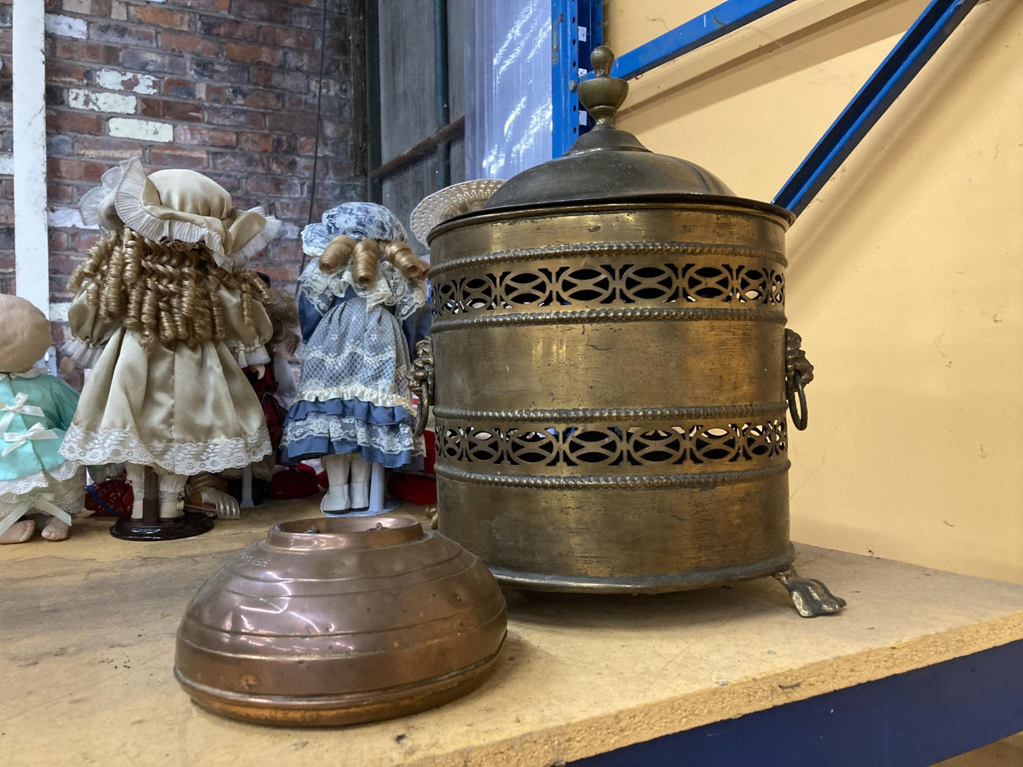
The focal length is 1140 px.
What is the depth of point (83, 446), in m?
1.24
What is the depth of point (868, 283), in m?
1.16
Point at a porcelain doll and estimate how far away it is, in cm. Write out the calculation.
Location: (169, 333)
Edges: (169, 171), (169, 536)
Size in the image = 536 − 171 = 365 px
Real size ≈ 41.3 cm
Distance = focal length × real size ÷ size in the image = 1140 × 41.3 ÷ 365 = 129.0 cm
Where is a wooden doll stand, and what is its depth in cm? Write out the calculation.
Location: (156, 523)
Edges: (114, 523), (212, 523)
Size in the image = 212 − 114 = 98 px
Real size ≈ 10.9 cm
Distance = focal length × real size ÷ size in the image = 1140 × 10.9 ÷ 98 = 126.8 cm
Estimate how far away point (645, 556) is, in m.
0.85
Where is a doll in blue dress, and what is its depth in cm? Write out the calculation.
Location: (358, 350)
Edges: (343, 512), (364, 203)
Size in the image = √((364 − 343)² + (512 − 203)²) = 310 px
Real size ≈ 38.1 cm
Distance = focal length × real size ÷ size in the image = 1140 × 38.1 ÷ 310 = 140.1 cm
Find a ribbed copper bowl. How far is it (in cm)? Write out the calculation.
Location: (340, 624)
Edges: (177, 649), (502, 602)
Size in the image = √((502 − 177)² + (649 − 602)²) = 328 px
Real size ≈ 21.0 cm
Distance = focal length × real size ÷ size in the image = 1140 × 21.0 ÷ 328 = 73.0 cm
